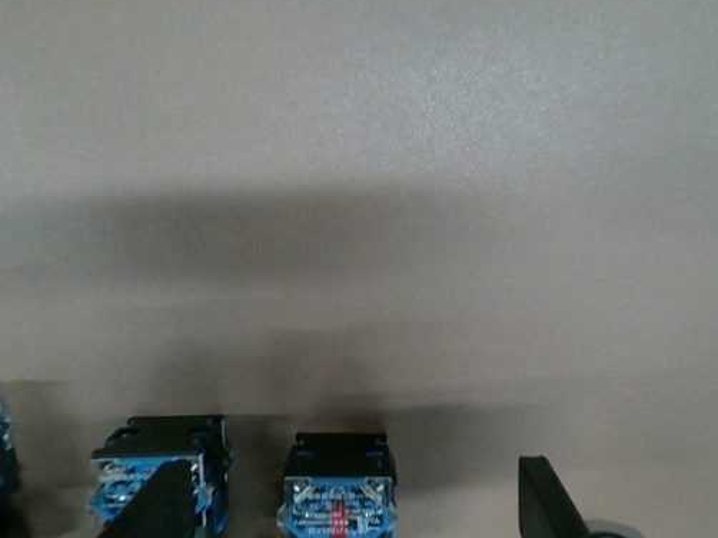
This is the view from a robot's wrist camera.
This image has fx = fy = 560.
Is the spot at pixel x=512, y=248 nearer than 400 mm to the camera or not?
yep

What's farther from the viewpoint: the spot at pixel x=627, y=520 or the spot at pixel x=341, y=33?
spot at pixel x=627, y=520

What is the distance between the spot at pixel x=341, y=33 and the spot at pixel x=316, y=153, measured point to point, in mm? Leave out the unit.
37

How far are the spot at pixel x=512, y=248 and the spot at pixel x=298, y=12 from each other, in mm? Leave out the unit.
100

